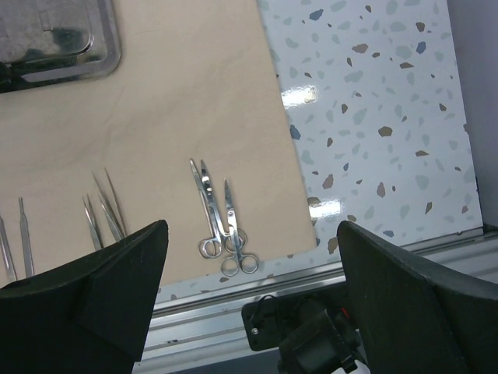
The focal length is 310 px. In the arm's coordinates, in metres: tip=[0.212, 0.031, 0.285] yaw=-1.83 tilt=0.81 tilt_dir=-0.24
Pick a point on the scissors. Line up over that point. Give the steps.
Scissors: at (247, 262)
Spot straight below the gripper: (259, 191)
Error right in the image ≈ -0.016 m
Error up in the image ≈ -0.101 m
Image right, in the arm's axes = (cos(yaw), sin(yaw)) = (cos(-1.83), sin(-1.83)) = (-0.256, -0.967)
Image up, in the arm's axes = (-sin(yaw), cos(yaw)) = (0.967, -0.256)
Move = error right · image right + error up · image up = -0.016 · (-0.256, -0.967) + (-0.101) · (0.967, -0.256) = (-0.094, 0.041) m
New position = tip + move = (0.212, 0.031) + (-0.094, 0.041) = (0.118, 0.072) m
Length of the move = √((-0.094)² + 0.041²) = 0.103 m
Already lined up (within 0.02 m)? 0.103 ≥ 0.02, so no
